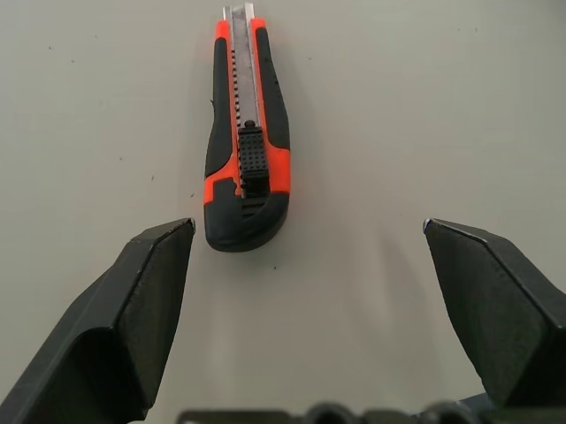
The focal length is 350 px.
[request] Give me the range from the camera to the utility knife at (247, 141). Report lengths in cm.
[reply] 14.9 cm
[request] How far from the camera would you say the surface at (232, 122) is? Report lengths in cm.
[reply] 15.8 cm
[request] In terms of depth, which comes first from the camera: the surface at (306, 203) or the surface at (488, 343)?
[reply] The surface at (488, 343)
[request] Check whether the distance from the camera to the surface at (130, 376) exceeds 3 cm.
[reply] Yes
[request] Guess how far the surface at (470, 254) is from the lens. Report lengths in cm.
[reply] 8.0 cm
